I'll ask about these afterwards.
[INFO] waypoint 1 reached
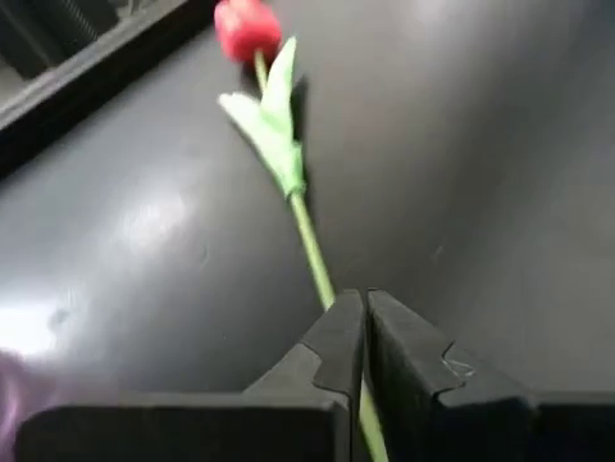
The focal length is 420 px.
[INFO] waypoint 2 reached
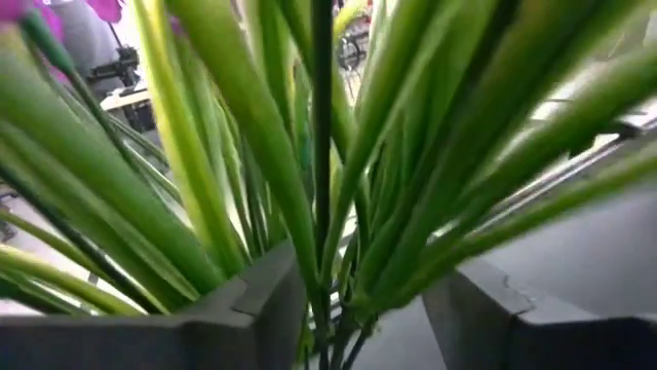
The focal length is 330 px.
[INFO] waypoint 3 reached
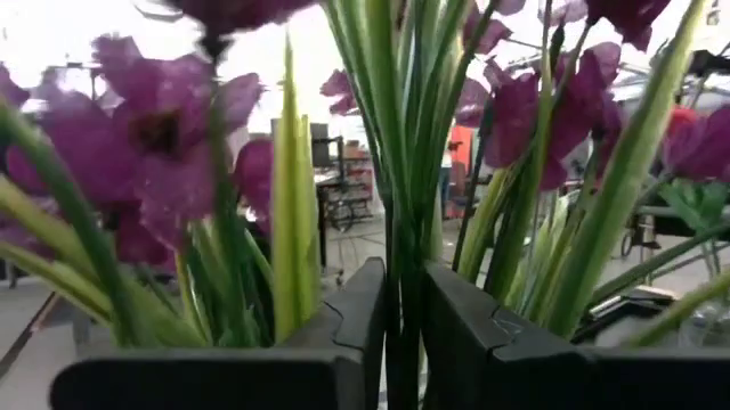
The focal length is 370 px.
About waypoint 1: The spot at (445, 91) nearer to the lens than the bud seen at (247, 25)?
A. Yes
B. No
A. Yes
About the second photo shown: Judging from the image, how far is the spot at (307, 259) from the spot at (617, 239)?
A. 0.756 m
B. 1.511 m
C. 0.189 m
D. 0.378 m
D. 0.378 m
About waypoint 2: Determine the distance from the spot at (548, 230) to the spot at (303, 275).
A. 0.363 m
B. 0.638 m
A. 0.363 m
